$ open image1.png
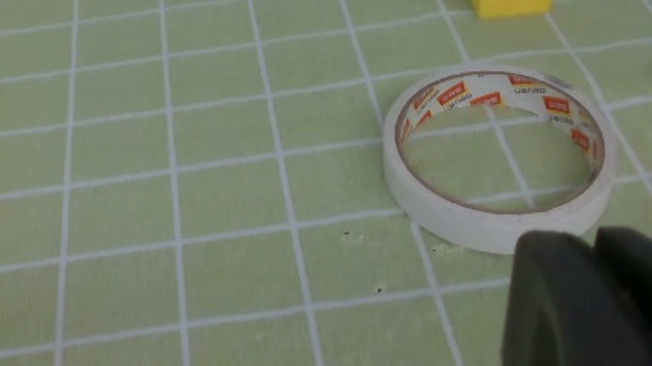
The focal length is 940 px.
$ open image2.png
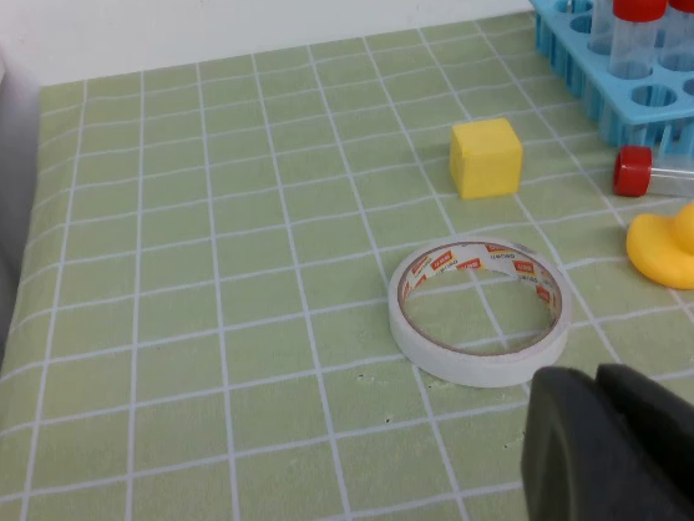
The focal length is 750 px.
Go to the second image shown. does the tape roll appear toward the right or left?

right

